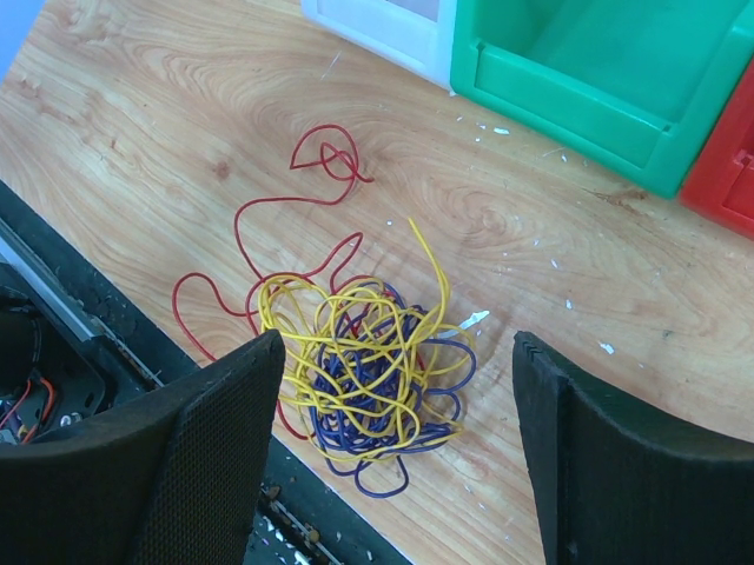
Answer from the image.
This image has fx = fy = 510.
<question>Where does the green bin at (613, 73) sit laterally compared with the fingertips?
[a] 4 inches right
[b] 4 inches left</question>
<answer>a</answer>
<question>In the direction the gripper is pointing, how far off is the white bin at (401, 28)?
[a] 62 inches
[b] 15 inches
[c] 7 inches
[d] 31 inches</question>
<answer>c</answer>
<question>how far away is the green bin at (613, 73) from the camera in this shot
[a] 19 inches
[b] 10 inches</question>
<answer>b</answer>
